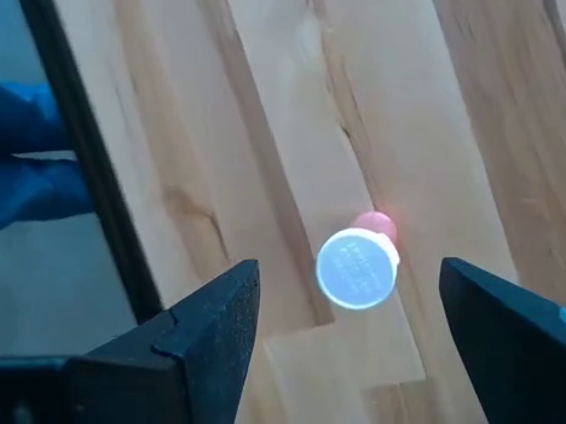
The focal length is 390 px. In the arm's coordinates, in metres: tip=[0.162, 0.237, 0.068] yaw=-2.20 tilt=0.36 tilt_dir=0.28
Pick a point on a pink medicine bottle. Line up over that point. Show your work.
Pink medicine bottle: pixel (356, 269)
Spot straight below the gripper: (367, 258)
Error right in the image ≈ -0.003 m
Error up in the image ≈ -0.004 m
Image right, in the arm's axes = (cos(yaw), sin(yaw)) = (cos(-2.20), sin(-2.20)) = (-0.589, -0.808)
Image up, in the arm's axes = (-sin(yaw), cos(yaw)) = (0.808, -0.589)
Move = error right * image right + error up * image up = -0.003 * (-0.589, -0.808) + (-0.004) * (0.808, -0.589) = (-0.001, 0.005) m
Goal = tip + move = (0.162, 0.237) + (-0.001, 0.005) = (0.161, 0.242) m
Distance to move = sqrt((-0.001)^2 + 0.005^2) = 0.005 m
Lined up to begin with (within 0.02 m)? 0.005 < 0.02, so yes
